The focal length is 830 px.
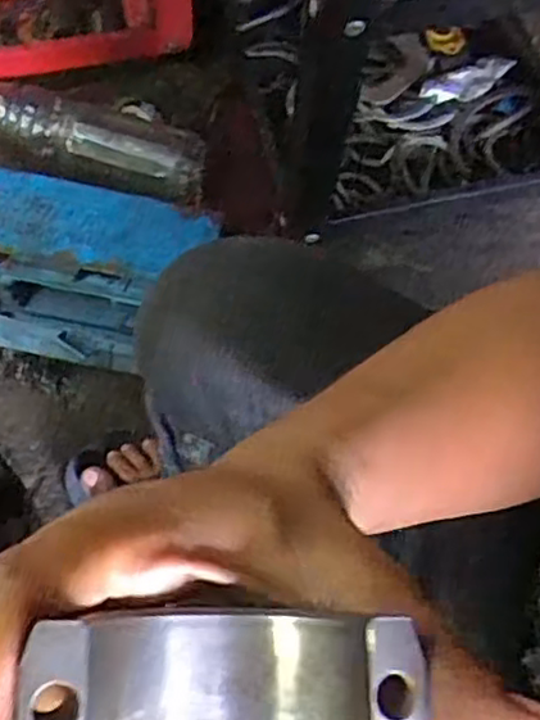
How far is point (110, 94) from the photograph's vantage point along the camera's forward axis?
3.530 feet

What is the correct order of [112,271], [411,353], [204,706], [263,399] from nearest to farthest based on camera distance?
[204,706]
[411,353]
[263,399]
[112,271]

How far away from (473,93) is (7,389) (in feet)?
2.14

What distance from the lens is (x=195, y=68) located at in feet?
3.53

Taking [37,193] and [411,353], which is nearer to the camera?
[411,353]

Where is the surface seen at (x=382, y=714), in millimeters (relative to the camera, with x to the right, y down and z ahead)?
(22, 70, 167)

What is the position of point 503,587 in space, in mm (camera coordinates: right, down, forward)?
(112, 110, 416)

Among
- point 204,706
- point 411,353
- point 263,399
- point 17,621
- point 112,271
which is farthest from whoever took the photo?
point 112,271

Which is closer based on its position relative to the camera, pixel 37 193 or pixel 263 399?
pixel 263 399

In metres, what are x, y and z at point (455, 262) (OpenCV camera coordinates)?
(0.226, -0.119, 1.046)

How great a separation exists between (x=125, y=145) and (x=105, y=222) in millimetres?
94

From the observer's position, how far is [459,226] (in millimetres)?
1000

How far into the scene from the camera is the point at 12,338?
844mm

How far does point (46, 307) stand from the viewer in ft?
2.93

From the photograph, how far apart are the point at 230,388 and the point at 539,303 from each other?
14.0 centimetres

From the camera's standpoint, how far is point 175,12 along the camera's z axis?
0.95 m

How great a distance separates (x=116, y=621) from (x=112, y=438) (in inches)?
27.85

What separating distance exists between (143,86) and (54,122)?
0.19m

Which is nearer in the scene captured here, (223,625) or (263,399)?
(223,625)

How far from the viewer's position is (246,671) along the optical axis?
7.27 inches

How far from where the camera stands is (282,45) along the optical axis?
105.0 centimetres

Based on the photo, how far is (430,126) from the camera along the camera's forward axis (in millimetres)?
997

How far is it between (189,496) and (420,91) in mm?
924
